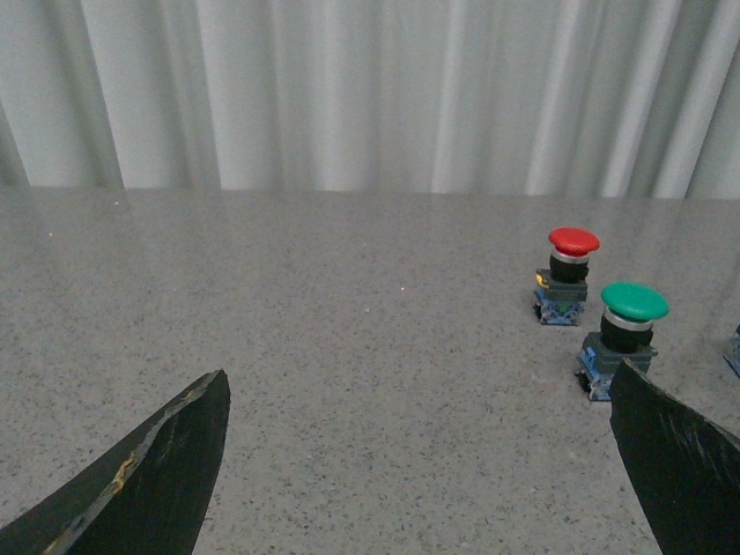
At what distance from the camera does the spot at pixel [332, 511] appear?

23.9 cm.

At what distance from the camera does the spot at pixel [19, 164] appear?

68.4 cm.

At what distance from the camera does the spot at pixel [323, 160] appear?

67.9 cm.

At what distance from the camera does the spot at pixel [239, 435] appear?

28.3 cm.

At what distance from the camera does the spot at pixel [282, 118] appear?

67.0 cm.

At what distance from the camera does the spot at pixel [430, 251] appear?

51.4 cm.

